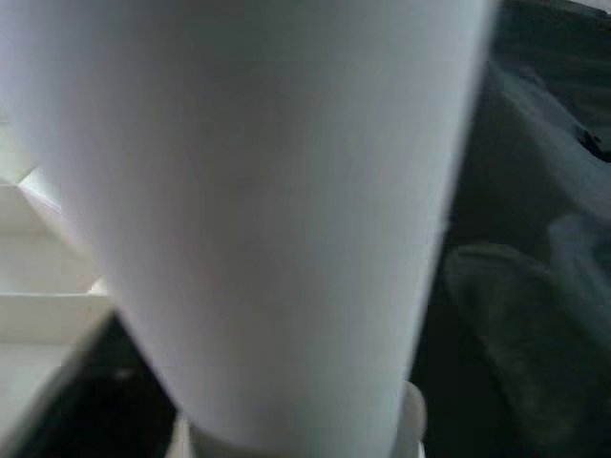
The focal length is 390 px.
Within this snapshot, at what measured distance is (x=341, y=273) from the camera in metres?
0.049

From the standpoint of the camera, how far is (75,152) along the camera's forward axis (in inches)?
1.90

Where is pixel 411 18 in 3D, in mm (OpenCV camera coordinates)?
(11, -22, 41)

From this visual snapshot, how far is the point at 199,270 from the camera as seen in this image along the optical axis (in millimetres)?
49

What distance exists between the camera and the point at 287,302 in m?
0.051

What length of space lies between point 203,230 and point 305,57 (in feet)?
0.074

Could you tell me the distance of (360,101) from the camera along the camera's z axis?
0.041 meters

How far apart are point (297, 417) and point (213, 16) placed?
2.26 inches

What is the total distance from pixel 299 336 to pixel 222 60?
3.6cm

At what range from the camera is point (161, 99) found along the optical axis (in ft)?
0.136

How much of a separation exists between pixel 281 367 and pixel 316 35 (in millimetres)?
44

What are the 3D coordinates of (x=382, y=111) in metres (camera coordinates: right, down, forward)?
(0.008, -0.012, 0.043)

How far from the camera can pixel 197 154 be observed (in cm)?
4.3

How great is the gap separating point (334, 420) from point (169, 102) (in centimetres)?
5.3

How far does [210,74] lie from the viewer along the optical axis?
39mm

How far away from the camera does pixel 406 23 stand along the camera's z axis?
0.133ft

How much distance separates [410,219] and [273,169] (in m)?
0.019

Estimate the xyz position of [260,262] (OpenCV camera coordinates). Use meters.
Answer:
(-0.006, 0.005, 0.048)
